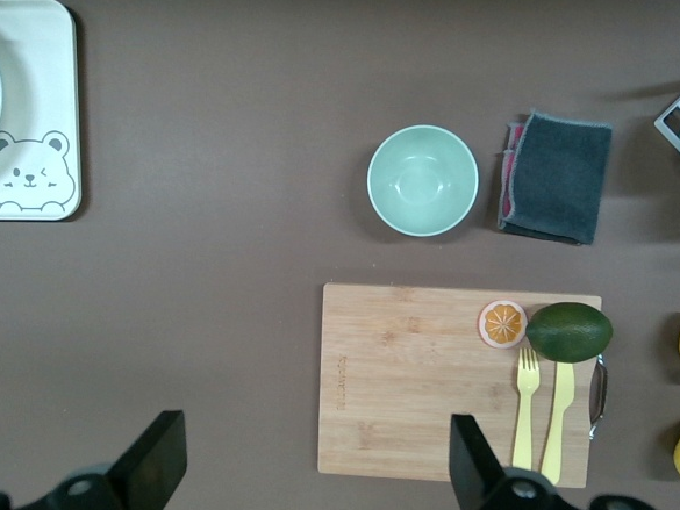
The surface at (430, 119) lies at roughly 53.4 cm from the camera.
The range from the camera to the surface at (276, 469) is 57.3 cm.
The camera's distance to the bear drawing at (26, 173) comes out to 57.3 cm.
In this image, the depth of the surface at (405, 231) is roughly 49.3 cm.
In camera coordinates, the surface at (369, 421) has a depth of 54.7 cm.
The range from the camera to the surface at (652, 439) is 53.3 cm.
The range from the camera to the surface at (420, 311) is 53.4 cm.
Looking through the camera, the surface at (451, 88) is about 53.0 cm away.
